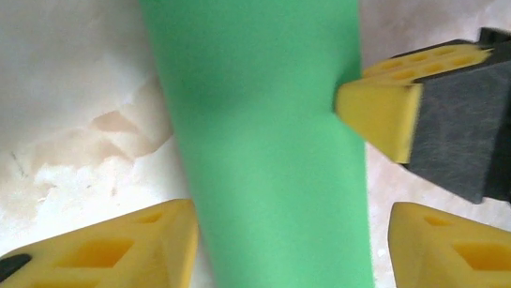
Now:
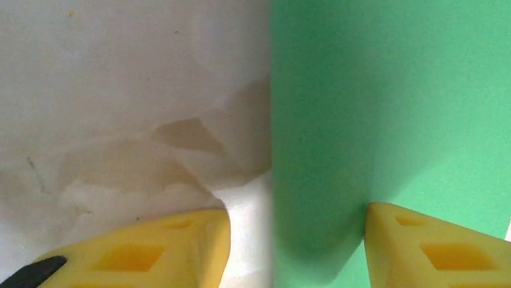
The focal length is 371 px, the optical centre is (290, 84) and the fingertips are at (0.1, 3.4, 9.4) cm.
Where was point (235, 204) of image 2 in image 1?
[152, 165]
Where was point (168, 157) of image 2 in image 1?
[102, 138]
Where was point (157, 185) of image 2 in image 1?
[98, 159]
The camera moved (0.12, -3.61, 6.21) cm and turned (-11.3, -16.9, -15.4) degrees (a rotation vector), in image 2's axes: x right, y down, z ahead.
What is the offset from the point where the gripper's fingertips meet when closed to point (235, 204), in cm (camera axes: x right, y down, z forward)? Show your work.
In image 1: (152, 165)
Lens distortion: small
Without the rotation = (152, 165) rotated by (11.3, 16.9, 15.4) degrees = (262, 66)
Disparity in y = 66 - 204 = -138 px
Pixels from centre = 66 - 84 = -18 px
Depth = (focal length * move down - pixels from centre * move ahead) / disparity = (371 * (-3.61) - (-18) * 6.21) / (-138) = (-1339.31 - (-111.78)) / (-138) = -1227.53 / (-138) = 8.9 cm
Right of the camera = (x - centre x) * depth / focal length = (235 - 290) * 8.9 / 371 = -1.3 cm
Down from the camera = (y - centre y) * depth / focal length = (204 - 84) * 8.9 / 371 = 2.9 cm
From the fingertips = (right, down, depth) - fingertips = (-1.3, 2.9, 8.9) - (0.1, 3.4, 9.4) = (-1.4, -0.5, -0.5) cm
Between the fingers? yes
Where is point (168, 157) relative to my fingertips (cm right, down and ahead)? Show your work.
In image 1: (102, 138)
Lens distortion: small
Without the rotation = (102, 138) rotated by (11.3, 16.9, 15.4) degrees = (226, 30)
Disparity in y = 30 - 157 = -127 px
Pixels from centre = 30 - 84 = -54 px
Depth = (focal length * move down - pixels from centre * move ahead) / disparity = (371 * (-3.61) - (-54) * 6.21) / (-127) = (-1339.31 - (-335.34)) / (-127) = -1003.97 / (-127) = 7.9 cm
Right of the camera = (x - centre x) * depth / focal length = (168 - 290) * 7.9 / 371 = -2.6 cm
Down from the camera = (y - centre y) * depth / focal length = (157 - 84) * 7.9 / 371 = 1.6 cm
From the fingertips = (right, down, depth) - fingertips = (-2.6, 1.6, 7.9) - (0.1, 3.4, 9.4) = (-2.7, -1.8, -1.5) cm
Between the fingers? no
